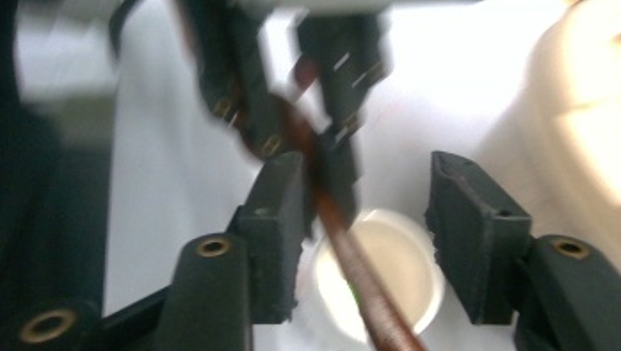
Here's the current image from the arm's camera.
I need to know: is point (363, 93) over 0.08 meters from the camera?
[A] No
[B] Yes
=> B
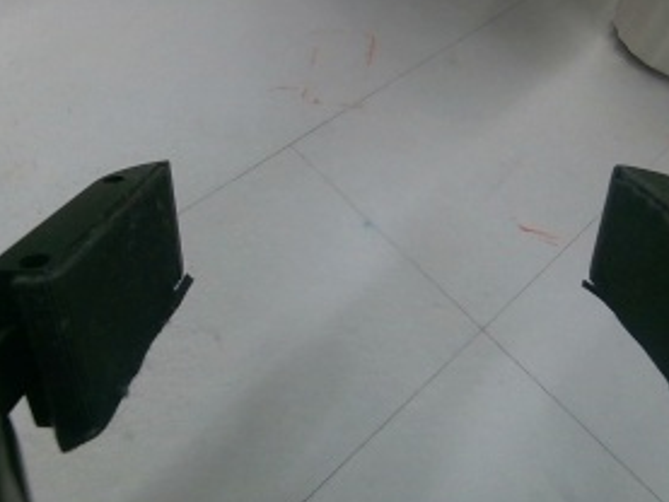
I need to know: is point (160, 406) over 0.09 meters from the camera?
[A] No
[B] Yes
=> B
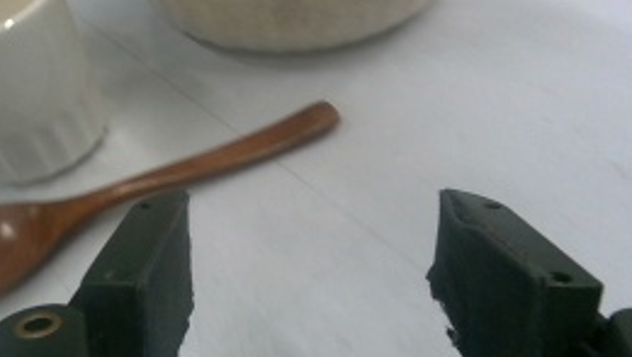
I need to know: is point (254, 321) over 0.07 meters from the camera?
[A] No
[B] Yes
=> B
